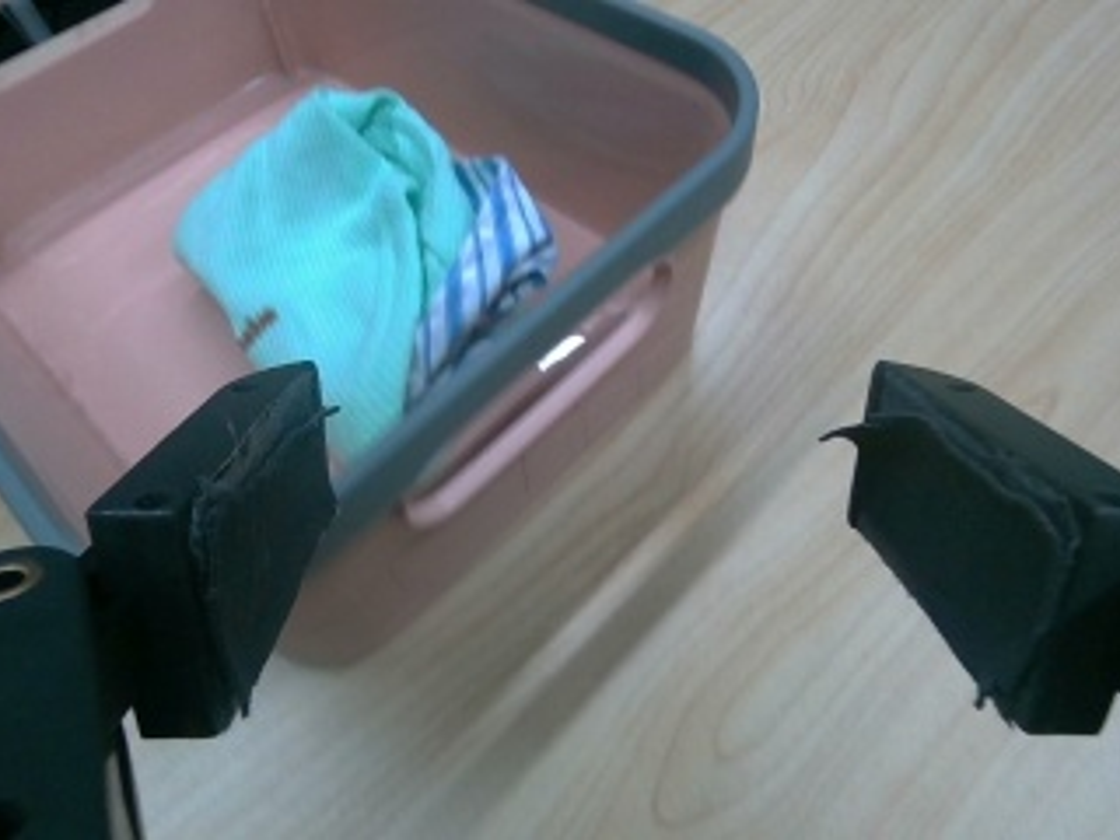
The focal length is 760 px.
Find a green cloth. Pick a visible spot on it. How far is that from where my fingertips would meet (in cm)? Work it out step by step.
Where the fingertips would meet: at (607, 433), depth ≈ 11.2 cm
Green cloth: at (323, 246), depth ≈ 24.7 cm
Forward = object depth − fingertip depth = 24.7 − 11.2 = 13.5 cm
Right of the fingertips ≈ -8.0 cm
Down from the fingertips ≈ -5.9 cm
Distance = √(forward² + right² + down²) = √(13.5² + (-8.0)² + (-5.9)²) = 16.8 cm
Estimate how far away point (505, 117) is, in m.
0.277
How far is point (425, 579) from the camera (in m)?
0.201
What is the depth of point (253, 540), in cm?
8.2
